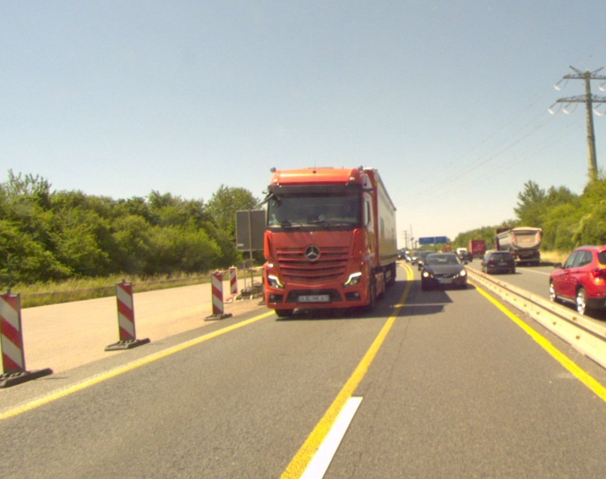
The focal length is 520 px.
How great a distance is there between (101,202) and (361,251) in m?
45.0

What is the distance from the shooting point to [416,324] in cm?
1131

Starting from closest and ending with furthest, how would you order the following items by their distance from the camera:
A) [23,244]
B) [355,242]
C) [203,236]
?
[355,242] → [23,244] → [203,236]

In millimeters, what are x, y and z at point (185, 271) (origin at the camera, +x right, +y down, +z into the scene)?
(-11541, 3553, 61234)

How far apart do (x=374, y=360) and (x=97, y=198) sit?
49977 millimetres

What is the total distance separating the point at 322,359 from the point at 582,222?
136 ft

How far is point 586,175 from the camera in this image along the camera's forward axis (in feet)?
162

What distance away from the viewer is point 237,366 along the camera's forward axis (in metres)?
8.38

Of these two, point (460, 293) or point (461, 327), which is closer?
point (461, 327)

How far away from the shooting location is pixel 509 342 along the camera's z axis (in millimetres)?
8530

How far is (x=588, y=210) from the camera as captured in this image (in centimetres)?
4692

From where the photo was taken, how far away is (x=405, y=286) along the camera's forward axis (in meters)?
23.6

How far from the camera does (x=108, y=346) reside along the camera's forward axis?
39.8 feet

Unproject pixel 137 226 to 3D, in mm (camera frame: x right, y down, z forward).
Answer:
(-14030, -1062, 53298)

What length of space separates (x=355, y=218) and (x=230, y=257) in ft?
208

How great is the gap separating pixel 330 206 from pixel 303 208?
2.49 feet

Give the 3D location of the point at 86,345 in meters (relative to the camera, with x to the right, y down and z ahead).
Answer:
(-4.28, 2.28, 12.42)

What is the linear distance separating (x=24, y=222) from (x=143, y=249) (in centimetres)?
941

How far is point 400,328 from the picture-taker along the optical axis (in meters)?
10.8

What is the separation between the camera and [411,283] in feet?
81.6

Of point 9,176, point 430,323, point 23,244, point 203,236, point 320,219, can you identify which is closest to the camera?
point 430,323

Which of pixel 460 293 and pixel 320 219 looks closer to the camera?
pixel 320 219

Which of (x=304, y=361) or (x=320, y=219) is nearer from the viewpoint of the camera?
(x=304, y=361)
